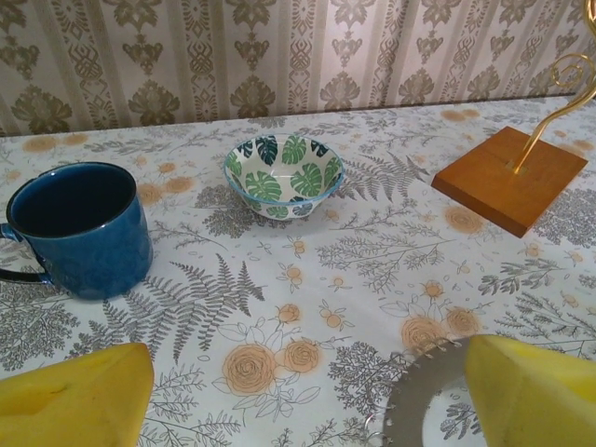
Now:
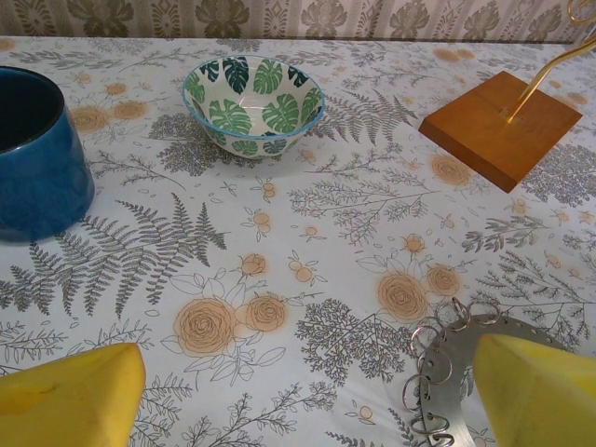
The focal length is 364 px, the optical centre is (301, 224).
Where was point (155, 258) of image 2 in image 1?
[204, 310]
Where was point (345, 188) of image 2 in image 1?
[366, 242]
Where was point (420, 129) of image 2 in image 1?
[432, 185]
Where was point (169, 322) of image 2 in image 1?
[219, 366]
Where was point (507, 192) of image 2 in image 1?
[520, 237]
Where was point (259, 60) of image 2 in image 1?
[286, 136]
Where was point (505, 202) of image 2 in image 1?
[518, 247]
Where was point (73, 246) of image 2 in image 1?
[137, 302]
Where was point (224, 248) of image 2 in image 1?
[263, 299]
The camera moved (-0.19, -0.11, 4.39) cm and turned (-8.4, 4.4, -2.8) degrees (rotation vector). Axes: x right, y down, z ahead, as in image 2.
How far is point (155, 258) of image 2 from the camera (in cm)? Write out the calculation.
In image 1: (204, 310)
Lens distortion: small
Without the rotation = (204, 310) rotated by (8.4, -4.4, 2.8) degrees = (173, 251)
Shift in x = 173 − 155 = 18 px
Pixels from centre = 173 − 301 = -128 px
Depth = (focal length × move right − pixels from centre × move ahead) ÷ shift = (364 × (-0.19) − (-128) × 4.39) ÷ 18 = (-69.16 − (-561.92)) ÷ 18 = 492.76 ÷ 18 = 27.4 cm
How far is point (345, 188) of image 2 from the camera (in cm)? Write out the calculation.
In image 1: (366, 242)
Lens distortion: small
Without the rotation = (366, 242) rotated by (8.4, -4.4, 2.8) degrees = (338, 191)
Shift in x = 338 − 345 = -7 px, too small to triangulate
Estimated depth ≈ 34.1 cm
